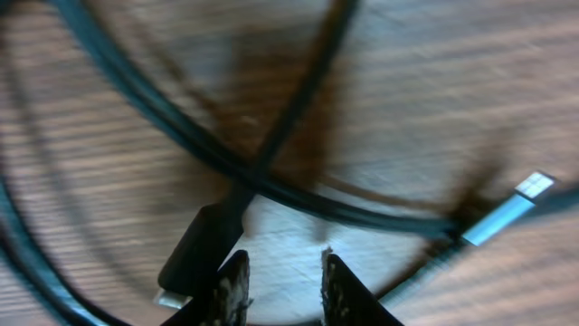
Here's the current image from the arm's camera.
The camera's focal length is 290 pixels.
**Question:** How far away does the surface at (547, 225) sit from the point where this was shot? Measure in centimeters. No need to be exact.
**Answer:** 10 centimeters

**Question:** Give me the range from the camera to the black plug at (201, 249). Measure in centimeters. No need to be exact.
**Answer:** 9 centimeters

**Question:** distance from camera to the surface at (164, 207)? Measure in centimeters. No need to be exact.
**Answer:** 10 centimeters

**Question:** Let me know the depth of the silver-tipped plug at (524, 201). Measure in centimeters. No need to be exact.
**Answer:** 10 centimeters

